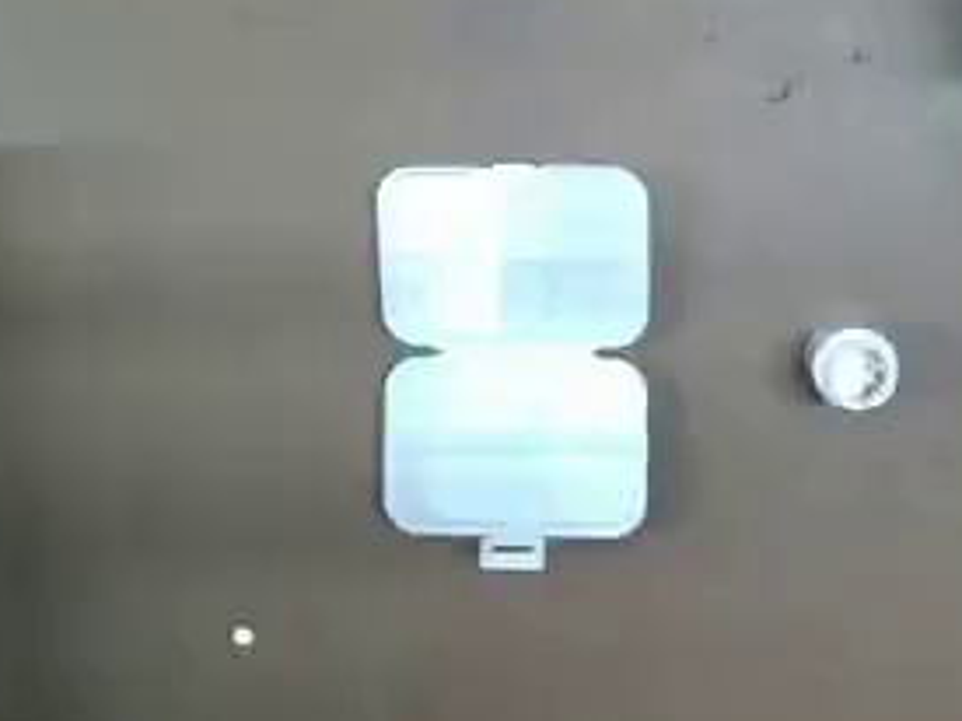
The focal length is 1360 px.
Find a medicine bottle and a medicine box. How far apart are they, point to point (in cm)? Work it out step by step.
Medicine bottle: pixel (855, 369), depth ≈ 53.6 cm
Medicine box: pixel (508, 362), depth ≈ 56.5 cm
Gap in the image plane ≈ 13.9 cm
Depth gap = 56.5 − 53.6 = 2.9 cm
Straight-line distance = √(gap in the image plane² + depth gap²) = √(13.9² + 2.9²) = 14.2 cm
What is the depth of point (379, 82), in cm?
56.0
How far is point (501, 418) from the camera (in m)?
0.570
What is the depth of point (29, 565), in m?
0.600
